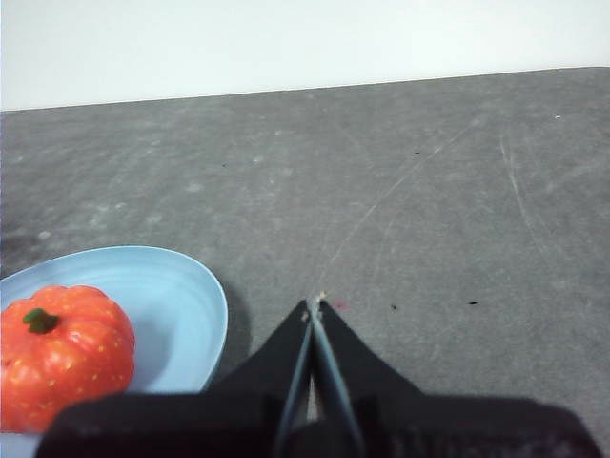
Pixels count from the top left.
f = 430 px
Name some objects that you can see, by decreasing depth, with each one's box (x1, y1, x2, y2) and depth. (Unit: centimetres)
- light blue plate: [0, 246, 228, 458]; 30.3 cm
- orange pumpkin: [0, 285, 134, 432]; 21.0 cm

